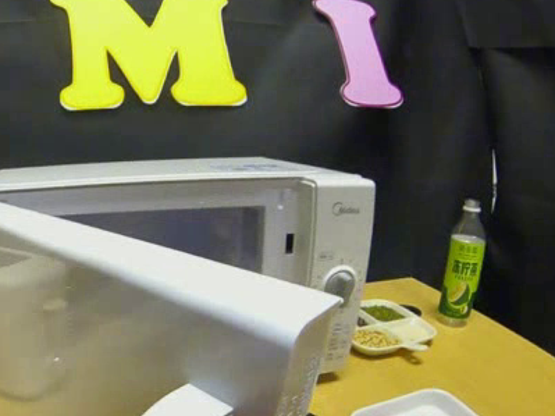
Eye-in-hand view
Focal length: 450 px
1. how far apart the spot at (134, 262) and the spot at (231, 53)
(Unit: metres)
The distance is about 0.719 metres.
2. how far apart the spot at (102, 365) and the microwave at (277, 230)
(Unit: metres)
The distance is about 0.272 metres.
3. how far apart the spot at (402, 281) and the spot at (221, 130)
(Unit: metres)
The distance is about 0.463 metres.
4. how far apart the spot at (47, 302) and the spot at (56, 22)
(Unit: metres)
The distance is about 0.648 metres.
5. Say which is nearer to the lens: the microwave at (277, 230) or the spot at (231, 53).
Looks like the microwave at (277, 230).
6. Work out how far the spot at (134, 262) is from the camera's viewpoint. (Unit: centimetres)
15.0 centimetres from the camera.
